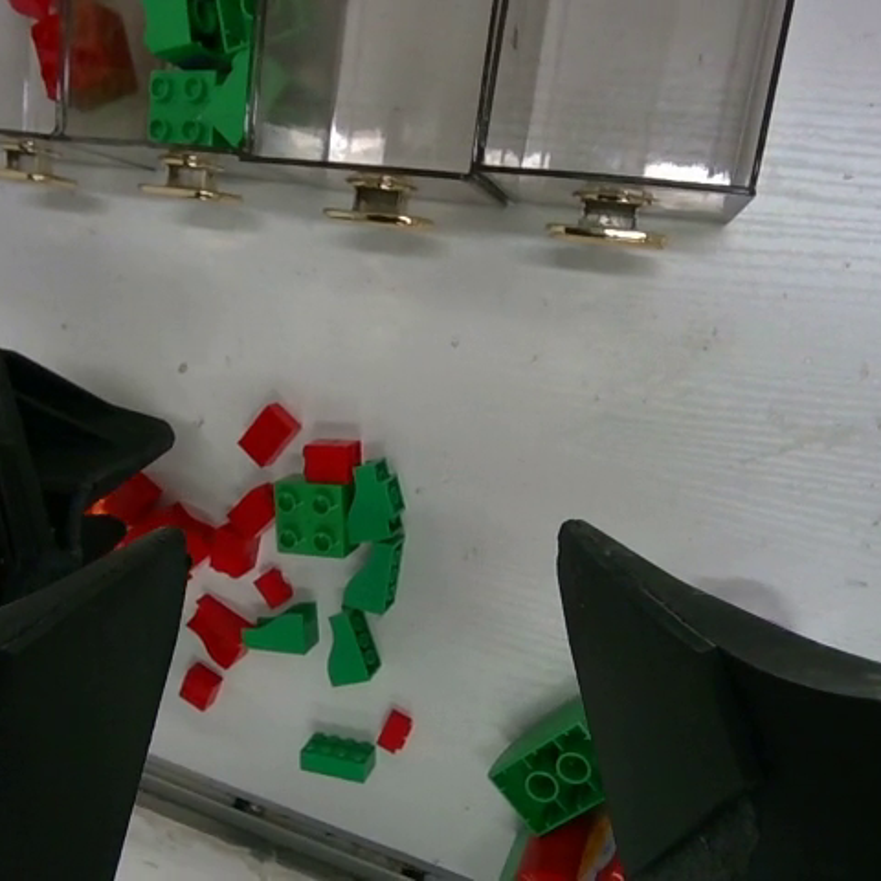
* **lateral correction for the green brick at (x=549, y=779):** right
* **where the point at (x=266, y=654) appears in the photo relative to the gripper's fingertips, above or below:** below
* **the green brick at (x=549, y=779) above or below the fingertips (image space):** below
